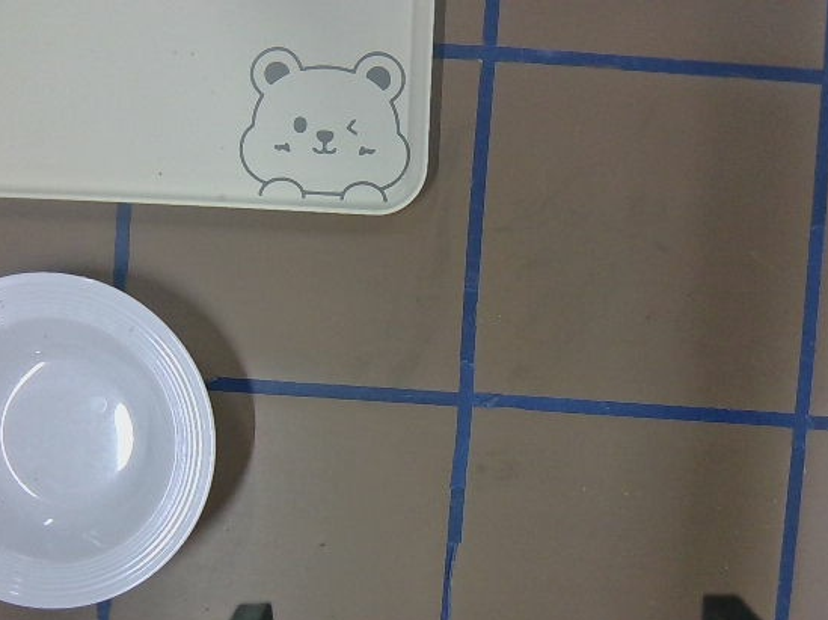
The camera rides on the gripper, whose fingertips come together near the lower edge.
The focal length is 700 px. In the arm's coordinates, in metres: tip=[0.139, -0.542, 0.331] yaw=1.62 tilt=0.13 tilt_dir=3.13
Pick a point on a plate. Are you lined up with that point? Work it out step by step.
Plate: pixel (82, 421)
Going straight down, the gripper lands at: (447, 452)
Gap right in the image ≈ -0.254 m
Gap up in the image ≈ 0.028 m
Image right, in the arm's axes = (cos(yaw), sin(yaw)) = (cos(1.62), sin(1.62)) = (-0.049, 0.999)
Image up, in the arm's axes = (-sin(yaw), cos(yaw)) = (-0.999, -0.049)
Move = gap right * image right + gap up * image up = -0.254 * (-0.049, 0.999) + 0.028 * (-0.999, -0.049) = (-0.016, -0.255) m
Target = tip + move = (0.139, -0.542) + (-0.016, -0.255) = (0.123, -0.797) m
Length of the move = sqrt((-0.016)^2 + (-0.255)^2) = 0.256 m
Lined up (within 0.02 m)? 0.256 >= 0.02, so no
